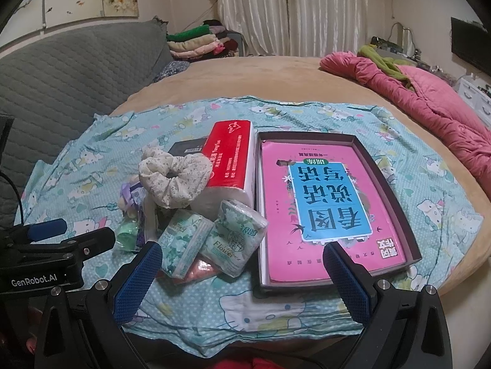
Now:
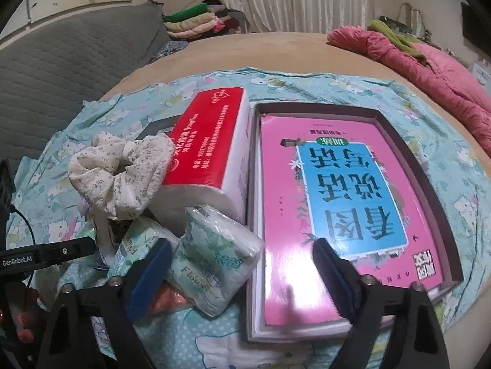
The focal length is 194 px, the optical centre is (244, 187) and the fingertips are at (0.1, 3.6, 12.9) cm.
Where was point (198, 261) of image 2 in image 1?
[226, 236]
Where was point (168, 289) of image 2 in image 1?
[200, 261]
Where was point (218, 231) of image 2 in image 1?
[243, 212]
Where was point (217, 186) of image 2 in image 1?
[241, 188]
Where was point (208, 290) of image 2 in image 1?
[233, 255]
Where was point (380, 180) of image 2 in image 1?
[351, 189]
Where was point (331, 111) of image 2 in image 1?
[316, 138]
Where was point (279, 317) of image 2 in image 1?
[279, 275]
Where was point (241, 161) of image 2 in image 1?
[252, 174]
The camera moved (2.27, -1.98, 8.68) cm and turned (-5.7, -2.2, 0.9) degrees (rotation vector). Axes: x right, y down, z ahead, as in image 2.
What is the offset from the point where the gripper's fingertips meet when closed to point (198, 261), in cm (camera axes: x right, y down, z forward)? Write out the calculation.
In image 1: (226, 236)
Lens distortion: too large to triangulate
Estimated depth ≈ 13.0 cm
Right of the camera ≈ -3.3 cm
Down from the camera ≈ 5.4 cm
Offset = (right, down, depth) - fingertips = (-3.3, 5.4, 13.0) - (0.1, 3.6, 12.9) = (-3.4, 1.8, 0.1) cm
Between the fingers? maybe
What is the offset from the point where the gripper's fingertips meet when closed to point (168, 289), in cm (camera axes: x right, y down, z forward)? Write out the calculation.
In image 1: (200, 261)
Lens distortion: too large to triangulate
Estimated depth ≈ 14.1 cm
Right of the camera ≈ -6.5 cm
Down from the camera ≈ 8.8 cm
Offset = (right, down, depth) - fingertips = (-6.5, 8.8, 14.1) - (0.1, 3.6, 12.9) = (-6.6, 5.2, 1.2) cm
Between the fingers? no
